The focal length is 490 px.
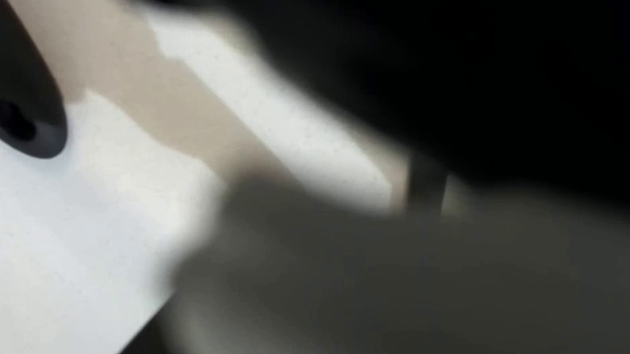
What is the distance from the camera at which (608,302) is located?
0.371ft

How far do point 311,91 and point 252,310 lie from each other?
0.231 feet

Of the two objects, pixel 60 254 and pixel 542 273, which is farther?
pixel 60 254

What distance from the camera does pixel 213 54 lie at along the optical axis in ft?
0.502

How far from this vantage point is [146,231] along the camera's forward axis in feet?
0.559

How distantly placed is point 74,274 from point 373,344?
0.131 metres

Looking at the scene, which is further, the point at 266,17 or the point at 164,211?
the point at 164,211

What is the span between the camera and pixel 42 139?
0.506ft

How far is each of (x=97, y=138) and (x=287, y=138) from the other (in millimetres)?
63

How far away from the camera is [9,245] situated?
17.3cm

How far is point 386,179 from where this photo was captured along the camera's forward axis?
0.160 m

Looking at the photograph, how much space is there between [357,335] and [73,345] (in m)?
0.142

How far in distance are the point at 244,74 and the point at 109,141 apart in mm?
51

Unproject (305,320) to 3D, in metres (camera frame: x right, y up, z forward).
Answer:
(-0.002, -0.028, 0.095)

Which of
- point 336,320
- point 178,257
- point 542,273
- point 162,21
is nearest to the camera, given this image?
point 336,320

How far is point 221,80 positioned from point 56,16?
5.3 cm

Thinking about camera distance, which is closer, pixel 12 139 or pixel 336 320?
pixel 336 320

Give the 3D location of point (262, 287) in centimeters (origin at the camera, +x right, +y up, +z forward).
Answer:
(-1.3, -2.7, 12.0)

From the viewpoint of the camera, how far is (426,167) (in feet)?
0.509

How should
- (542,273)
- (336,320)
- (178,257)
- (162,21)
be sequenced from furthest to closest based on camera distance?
(178,257), (162,21), (542,273), (336,320)

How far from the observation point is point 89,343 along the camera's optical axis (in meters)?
0.184

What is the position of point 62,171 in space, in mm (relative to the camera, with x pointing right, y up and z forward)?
(-85, 2, 164)

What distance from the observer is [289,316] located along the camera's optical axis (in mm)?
104
